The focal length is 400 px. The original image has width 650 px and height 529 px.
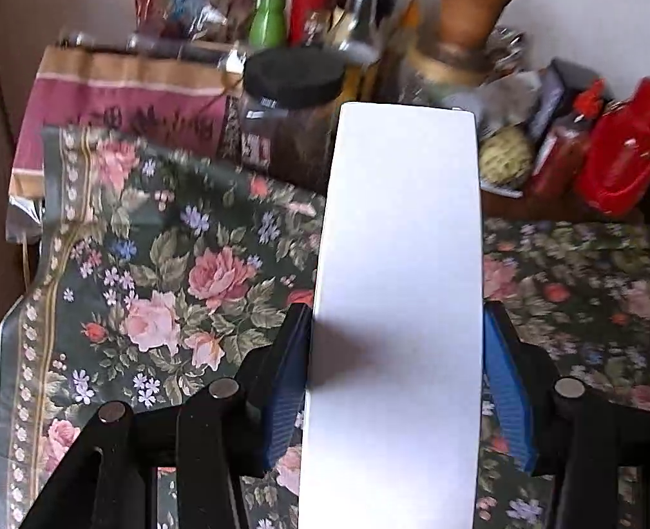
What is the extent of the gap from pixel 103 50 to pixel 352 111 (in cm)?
41.8

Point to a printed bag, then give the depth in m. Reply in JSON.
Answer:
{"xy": [132, 100], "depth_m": 0.379}

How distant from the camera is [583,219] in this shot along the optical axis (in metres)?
0.445

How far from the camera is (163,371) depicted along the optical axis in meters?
0.295

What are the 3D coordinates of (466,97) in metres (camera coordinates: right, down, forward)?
(0.142, -0.171, 0.360)

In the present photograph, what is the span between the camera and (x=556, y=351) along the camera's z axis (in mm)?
322

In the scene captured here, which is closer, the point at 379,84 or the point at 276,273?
the point at 276,273

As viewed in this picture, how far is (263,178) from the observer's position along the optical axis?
339mm

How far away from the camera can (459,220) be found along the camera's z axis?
118 millimetres

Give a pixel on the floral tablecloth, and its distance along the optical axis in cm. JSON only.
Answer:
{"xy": [171, 261], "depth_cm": 33.4}

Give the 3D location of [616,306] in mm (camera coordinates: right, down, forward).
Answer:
(320, 59, 355)

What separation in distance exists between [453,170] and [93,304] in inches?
12.34

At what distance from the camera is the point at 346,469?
0.099 m

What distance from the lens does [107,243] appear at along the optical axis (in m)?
0.313

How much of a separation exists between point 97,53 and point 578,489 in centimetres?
52.9

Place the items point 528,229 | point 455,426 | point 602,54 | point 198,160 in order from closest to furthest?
point 455,426 < point 198,160 < point 528,229 < point 602,54

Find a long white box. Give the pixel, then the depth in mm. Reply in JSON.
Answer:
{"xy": [397, 313], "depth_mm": 112}

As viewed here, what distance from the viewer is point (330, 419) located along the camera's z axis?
0.104m

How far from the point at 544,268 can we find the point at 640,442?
0.375 metres

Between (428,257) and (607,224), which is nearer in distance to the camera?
(428,257)
